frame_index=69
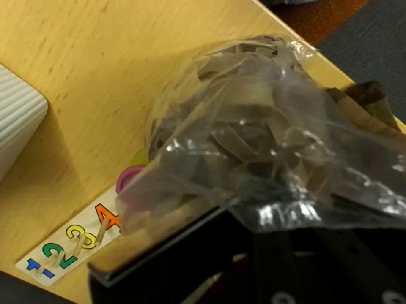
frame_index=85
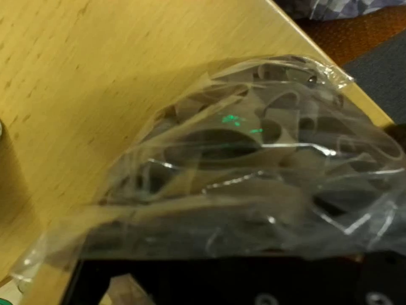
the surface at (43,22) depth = 21.4 cm
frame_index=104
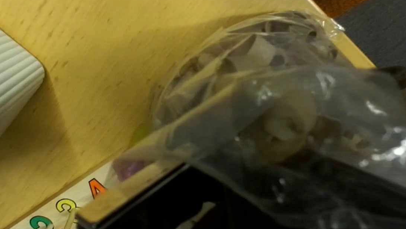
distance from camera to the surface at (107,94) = 26.4 cm
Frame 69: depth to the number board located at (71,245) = 39.3 cm
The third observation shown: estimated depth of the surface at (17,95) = 20.5 cm
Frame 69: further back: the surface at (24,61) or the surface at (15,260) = The surface at (15,260)
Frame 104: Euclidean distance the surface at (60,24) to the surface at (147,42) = 7.7 cm
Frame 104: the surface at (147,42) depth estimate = 24.3 cm
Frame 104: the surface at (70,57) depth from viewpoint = 24.7 cm
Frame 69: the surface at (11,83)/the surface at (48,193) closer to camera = The surface at (11,83)
